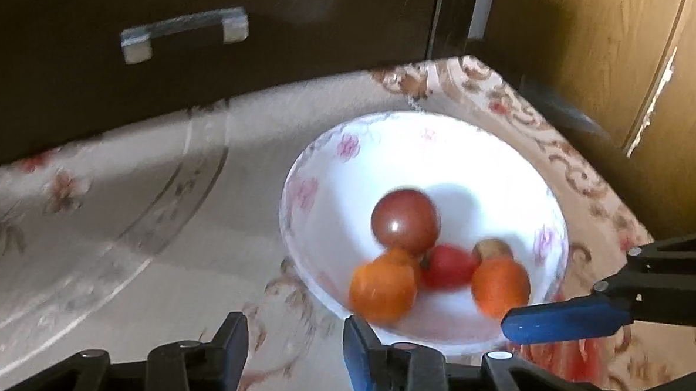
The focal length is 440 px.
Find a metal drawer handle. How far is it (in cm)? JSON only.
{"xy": [137, 38], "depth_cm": 27.0}
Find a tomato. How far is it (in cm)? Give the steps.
Location: (450, 266)
Edge pixels: (449, 244), (449, 290)
Span in the image = 290 - 244 = 46 px
True span: about 2.6 cm
Distance from the camera = focal length * true span / span in the image = 440 * 2.6 / 46 = 24.9 cm
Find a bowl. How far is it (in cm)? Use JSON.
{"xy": [486, 192], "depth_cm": 29.3}
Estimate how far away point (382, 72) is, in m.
0.381
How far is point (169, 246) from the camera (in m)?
0.278
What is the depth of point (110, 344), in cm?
23.0
